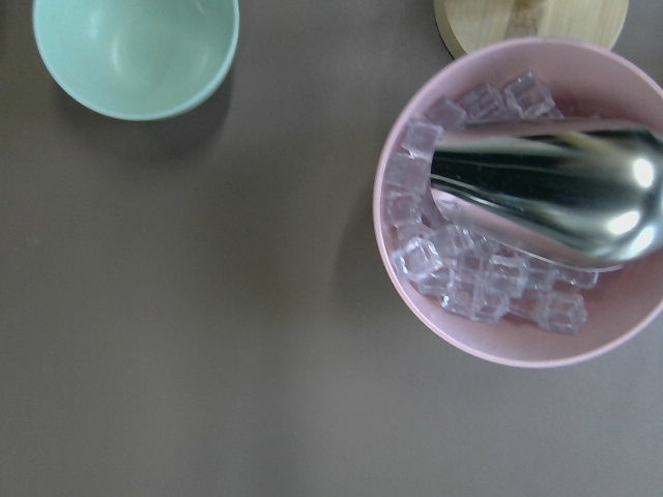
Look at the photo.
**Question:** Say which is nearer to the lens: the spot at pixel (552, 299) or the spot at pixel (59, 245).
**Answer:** The spot at pixel (552, 299)

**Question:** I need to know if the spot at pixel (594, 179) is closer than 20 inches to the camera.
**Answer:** Yes

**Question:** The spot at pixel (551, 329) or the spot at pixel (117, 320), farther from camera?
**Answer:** The spot at pixel (117, 320)

